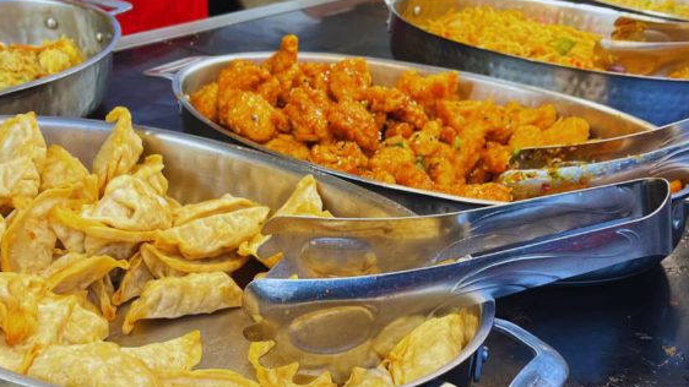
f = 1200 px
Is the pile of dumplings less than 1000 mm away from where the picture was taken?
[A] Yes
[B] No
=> A
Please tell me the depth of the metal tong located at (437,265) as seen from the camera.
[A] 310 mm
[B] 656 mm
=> B
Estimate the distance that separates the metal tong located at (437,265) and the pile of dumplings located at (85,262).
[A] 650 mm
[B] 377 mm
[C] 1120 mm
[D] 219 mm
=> D
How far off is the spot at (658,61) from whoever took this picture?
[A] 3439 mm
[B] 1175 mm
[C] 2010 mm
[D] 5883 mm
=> B
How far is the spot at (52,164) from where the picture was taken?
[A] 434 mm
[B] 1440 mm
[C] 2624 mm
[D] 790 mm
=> D
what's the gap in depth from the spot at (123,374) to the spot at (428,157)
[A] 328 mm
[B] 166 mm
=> A
